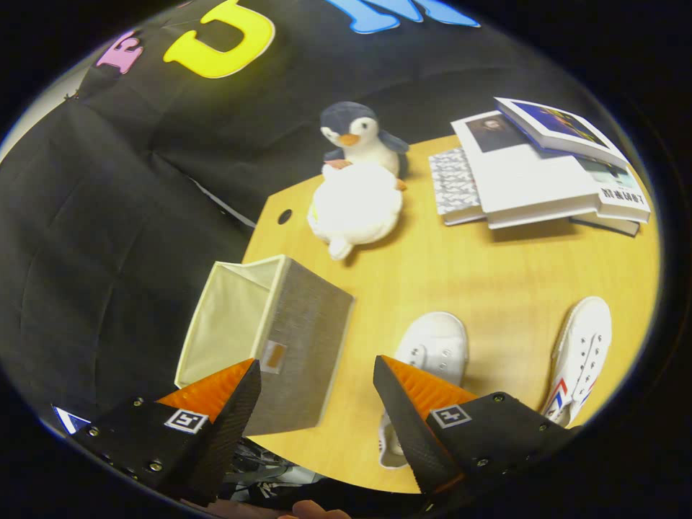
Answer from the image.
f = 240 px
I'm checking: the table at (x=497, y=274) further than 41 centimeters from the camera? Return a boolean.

false

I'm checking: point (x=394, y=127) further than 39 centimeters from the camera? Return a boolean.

true

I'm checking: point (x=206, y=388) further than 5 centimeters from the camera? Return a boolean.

true

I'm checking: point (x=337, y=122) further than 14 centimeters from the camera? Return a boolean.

true

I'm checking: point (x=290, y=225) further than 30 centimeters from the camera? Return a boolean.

true

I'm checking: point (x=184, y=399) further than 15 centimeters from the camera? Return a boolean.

false

